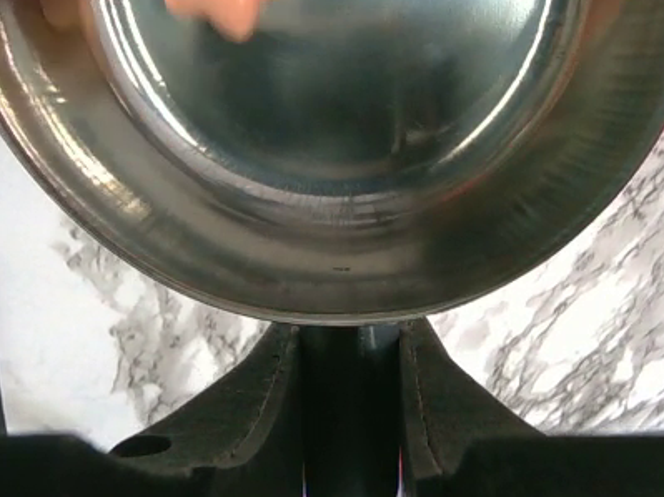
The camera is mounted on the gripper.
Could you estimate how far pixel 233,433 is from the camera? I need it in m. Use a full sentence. Pixel 233,433 has a depth from the camera of 0.080 m.
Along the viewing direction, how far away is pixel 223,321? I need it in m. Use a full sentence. Along the camera's viewing axis, pixel 223,321 is 0.331 m out.
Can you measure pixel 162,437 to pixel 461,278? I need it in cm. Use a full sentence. Measured in 3D, the distance from pixel 162,437 to pixel 461,278 is 5.7 cm.
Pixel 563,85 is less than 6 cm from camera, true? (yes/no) no
